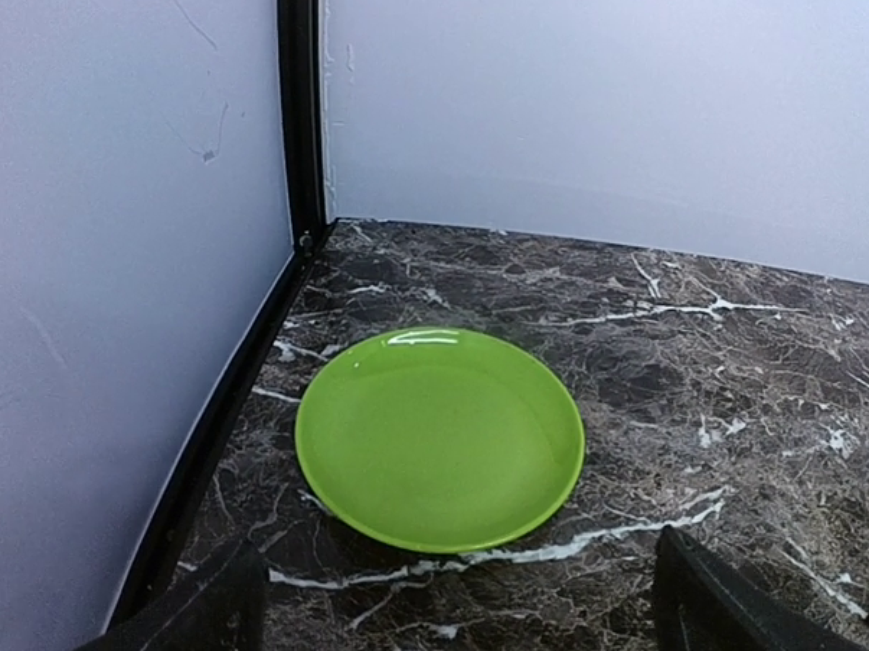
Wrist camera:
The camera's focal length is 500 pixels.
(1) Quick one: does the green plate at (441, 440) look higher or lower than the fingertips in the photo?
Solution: Higher.
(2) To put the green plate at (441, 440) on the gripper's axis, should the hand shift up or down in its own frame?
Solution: Down.
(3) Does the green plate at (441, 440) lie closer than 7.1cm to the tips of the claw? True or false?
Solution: False.
